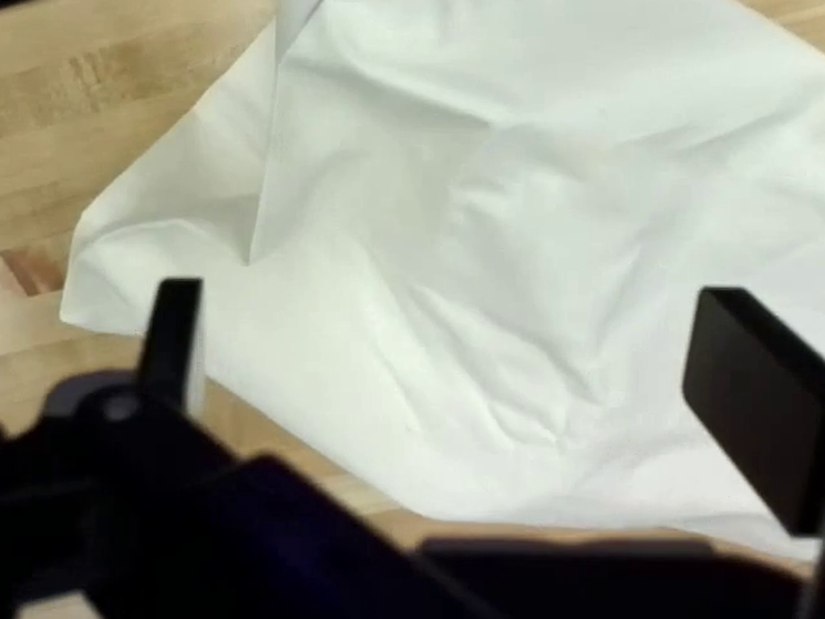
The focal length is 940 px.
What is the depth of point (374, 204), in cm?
34.3
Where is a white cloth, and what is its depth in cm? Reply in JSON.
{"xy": [522, 180], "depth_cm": 29.0}
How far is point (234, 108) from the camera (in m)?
0.403
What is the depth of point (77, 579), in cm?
11.4
